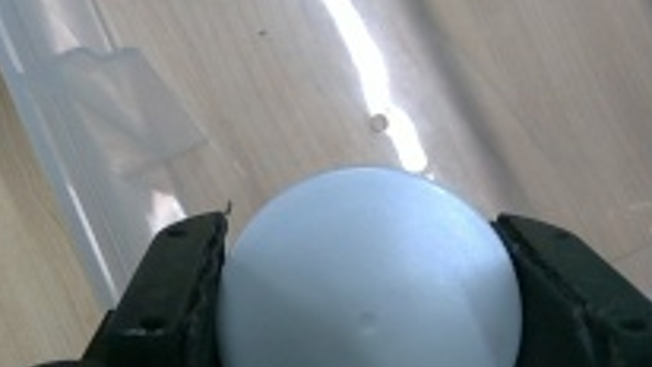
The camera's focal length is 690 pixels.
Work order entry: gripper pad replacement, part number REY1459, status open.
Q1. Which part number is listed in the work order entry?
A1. Part number REY1459

Q2. nearer the camera? the point at column 476, row 1 or the point at column 596, row 324
A2. the point at column 596, row 324

Q3. Report the depth value at the point at column 125, row 93. Use inches.
A3. ~9.0 inches

Q4. Find the depth of the pale blue-white ball at column 365, row 314. Use inches.
A4. ~3.3 inches

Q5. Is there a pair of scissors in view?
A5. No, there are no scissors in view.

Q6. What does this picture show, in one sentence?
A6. A dark two-fingered gripper holds a smooth, pale blue rounded object above a clear plastic container on a wood-grain surface.

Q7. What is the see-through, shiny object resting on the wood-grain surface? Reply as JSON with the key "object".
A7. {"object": "clear plastic container"}

Q8. What's the camera depth reading for the point at column 507, row 55? Use inches.
A8. ~9.1 inches

